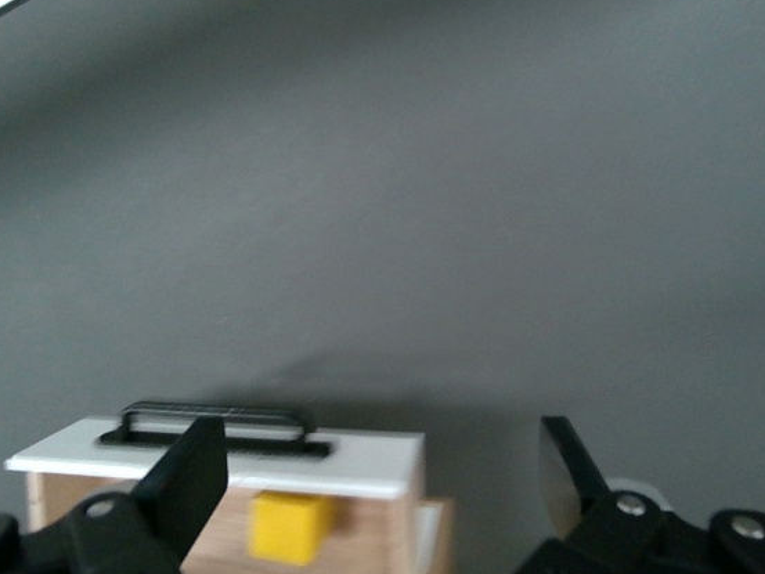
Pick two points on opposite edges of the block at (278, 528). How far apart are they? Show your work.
Real span ≈ 6.8 cm
Endpoints: (249, 526), (329, 533)
Apparent span = √((329 - 249)² + (533 - 526)²) = 80 px
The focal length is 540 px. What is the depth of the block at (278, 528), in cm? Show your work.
Distance from the camera = focal length · real span / apparent span = 540 · 6.8 / 80 = 45.9 cm
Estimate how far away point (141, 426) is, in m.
0.469
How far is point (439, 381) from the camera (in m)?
0.547
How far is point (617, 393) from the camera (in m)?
0.521
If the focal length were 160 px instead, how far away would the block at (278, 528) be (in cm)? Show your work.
Distance from the camera = focal length · real span / apparent span = 160 · 6.8 / 80 = 13.6 cm
